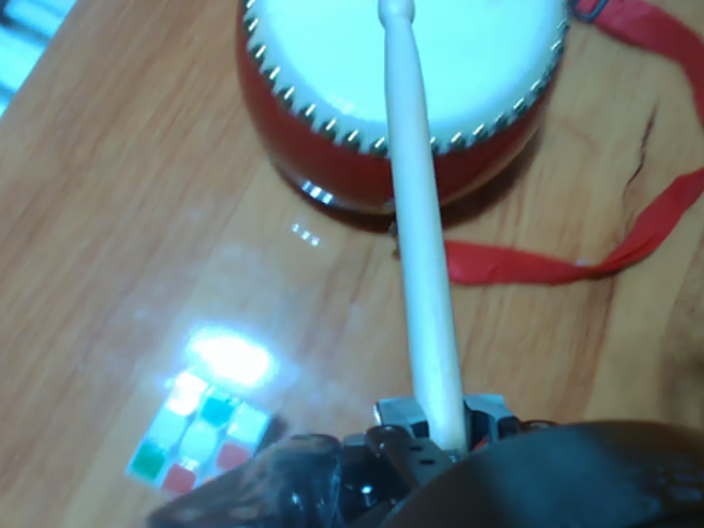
the pale wooden drumstick at (415, 220) depth - 0.204 metres
depth order the spot at pixel (511, 119) vs the spot at pixel (277, 194) - farther - The spot at pixel (277, 194)
distance the pale wooden drumstick at (415, 220) to the spot at pixel (181, 167) - 0.262 metres
camera range to the spot at pixel (181, 167) - 0.425 metres
camera depth of the spot at pixel (407, 110) - 0.225 metres
the spot at pixel (612, 81) to the spot at pixel (277, 194) straight line - 0.236 metres
spatial distance the spot at pixel (407, 110) to the spot at pixel (250, 72) - 0.144 metres
